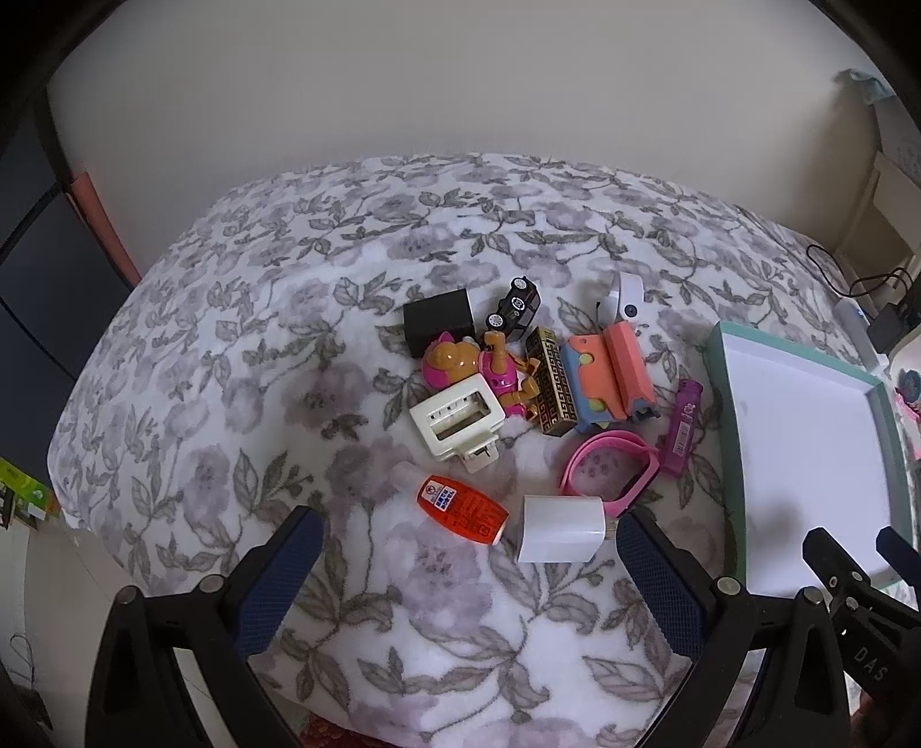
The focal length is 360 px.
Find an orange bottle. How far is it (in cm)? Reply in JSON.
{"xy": [461, 507], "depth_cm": 19.0}
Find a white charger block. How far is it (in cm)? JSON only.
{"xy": [562, 528], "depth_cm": 16.1}
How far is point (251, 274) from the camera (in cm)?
35.4
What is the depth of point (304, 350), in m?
0.281
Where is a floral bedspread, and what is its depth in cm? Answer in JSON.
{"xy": [288, 346], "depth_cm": 28.5}
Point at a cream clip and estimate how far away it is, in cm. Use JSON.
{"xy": [458, 416], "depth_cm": 21.7}
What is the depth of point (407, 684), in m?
0.153
